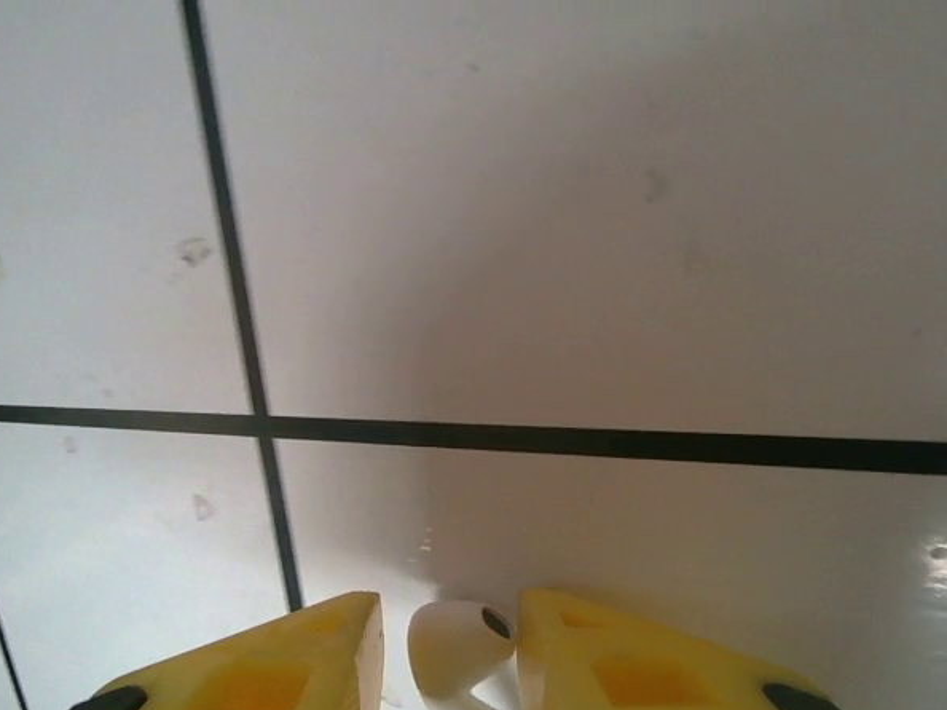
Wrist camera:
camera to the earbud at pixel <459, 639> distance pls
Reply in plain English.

I'd estimate 94 millimetres.

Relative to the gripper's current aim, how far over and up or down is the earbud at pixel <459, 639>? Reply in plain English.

1 millimetre to the right and 3 millimetres down.

